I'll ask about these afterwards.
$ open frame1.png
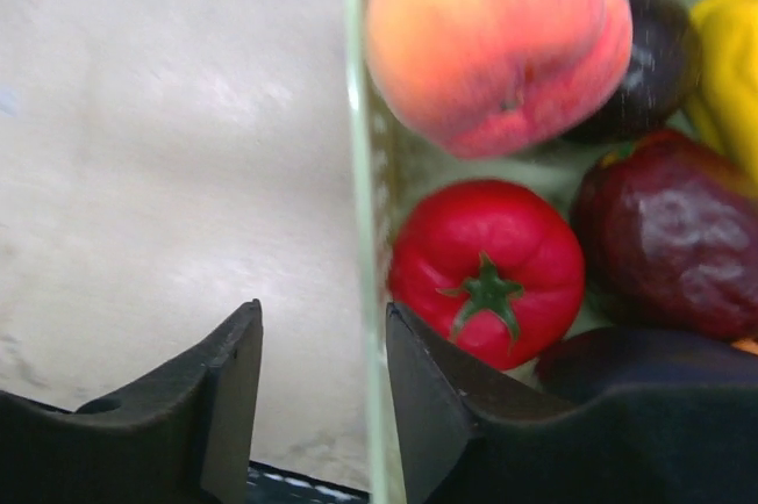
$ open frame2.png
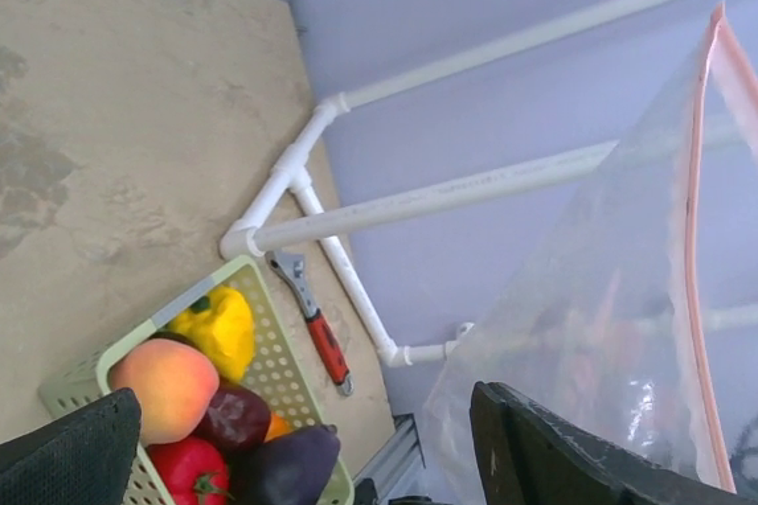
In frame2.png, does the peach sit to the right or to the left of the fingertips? Left
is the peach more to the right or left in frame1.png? Right
